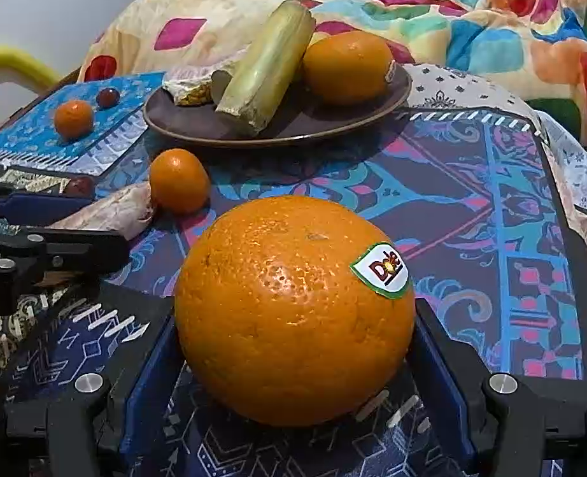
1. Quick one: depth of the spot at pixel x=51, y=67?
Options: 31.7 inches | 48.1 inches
48.1 inches
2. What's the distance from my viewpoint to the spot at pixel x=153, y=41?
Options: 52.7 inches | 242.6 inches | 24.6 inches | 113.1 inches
24.6 inches
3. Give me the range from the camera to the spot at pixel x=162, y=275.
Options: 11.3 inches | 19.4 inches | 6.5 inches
6.5 inches
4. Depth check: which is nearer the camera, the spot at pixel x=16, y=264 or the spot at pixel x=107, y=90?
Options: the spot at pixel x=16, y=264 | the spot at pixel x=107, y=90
the spot at pixel x=16, y=264
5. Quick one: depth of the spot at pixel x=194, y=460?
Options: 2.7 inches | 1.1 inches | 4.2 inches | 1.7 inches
4.2 inches
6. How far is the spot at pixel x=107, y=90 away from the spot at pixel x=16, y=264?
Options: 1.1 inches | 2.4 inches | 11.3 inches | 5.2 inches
11.3 inches
